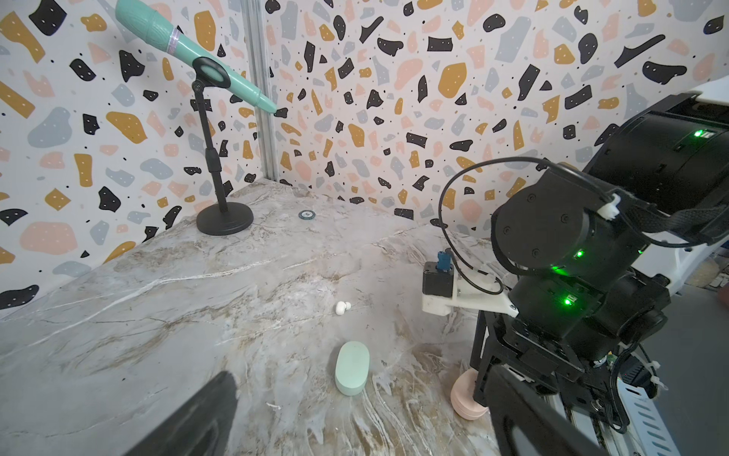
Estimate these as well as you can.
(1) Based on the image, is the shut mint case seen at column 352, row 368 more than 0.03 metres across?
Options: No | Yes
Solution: Yes
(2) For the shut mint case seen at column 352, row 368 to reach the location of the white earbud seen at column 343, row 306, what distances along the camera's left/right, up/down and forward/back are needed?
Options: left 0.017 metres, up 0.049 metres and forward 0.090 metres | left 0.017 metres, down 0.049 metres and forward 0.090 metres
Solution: left 0.017 metres, up 0.049 metres and forward 0.090 metres
